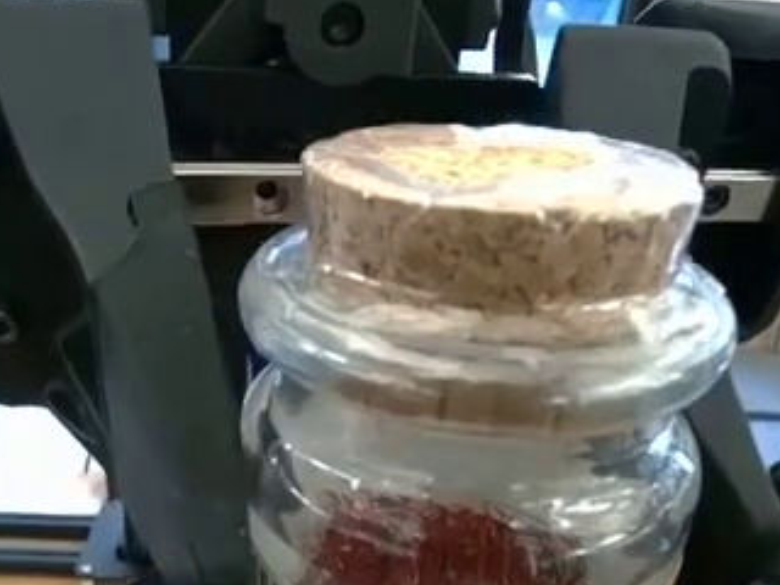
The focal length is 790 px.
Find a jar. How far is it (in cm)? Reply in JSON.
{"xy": [491, 325], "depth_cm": 5.2}
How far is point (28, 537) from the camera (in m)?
0.773
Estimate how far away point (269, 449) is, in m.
0.067
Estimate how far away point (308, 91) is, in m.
0.122
